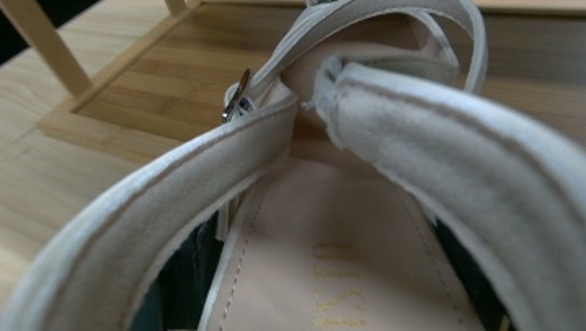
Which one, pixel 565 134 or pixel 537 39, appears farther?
pixel 537 39

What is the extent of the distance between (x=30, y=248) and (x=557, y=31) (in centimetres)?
36.2

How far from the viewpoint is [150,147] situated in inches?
9.06

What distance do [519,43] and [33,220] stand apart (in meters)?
0.34

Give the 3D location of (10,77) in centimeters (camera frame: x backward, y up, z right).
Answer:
(-36.5, 9.2, -29.5)

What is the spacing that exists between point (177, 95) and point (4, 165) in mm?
141

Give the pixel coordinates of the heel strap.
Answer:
(448, 172)

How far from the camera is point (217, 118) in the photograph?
245mm

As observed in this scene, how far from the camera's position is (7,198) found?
0.24 metres

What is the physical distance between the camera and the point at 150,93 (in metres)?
0.28

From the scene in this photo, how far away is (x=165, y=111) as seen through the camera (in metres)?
0.26

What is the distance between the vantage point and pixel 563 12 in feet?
0.83

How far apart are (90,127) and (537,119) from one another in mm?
288

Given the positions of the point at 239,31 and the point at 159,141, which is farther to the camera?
the point at 239,31

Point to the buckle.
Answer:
(239, 98)

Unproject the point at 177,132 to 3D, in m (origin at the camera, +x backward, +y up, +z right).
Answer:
(-0.242, 0.022, -0.079)

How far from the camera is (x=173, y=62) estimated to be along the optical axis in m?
0.31

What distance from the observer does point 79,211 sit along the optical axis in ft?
0.71

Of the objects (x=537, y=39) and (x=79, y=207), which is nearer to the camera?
(x=79, y=207)
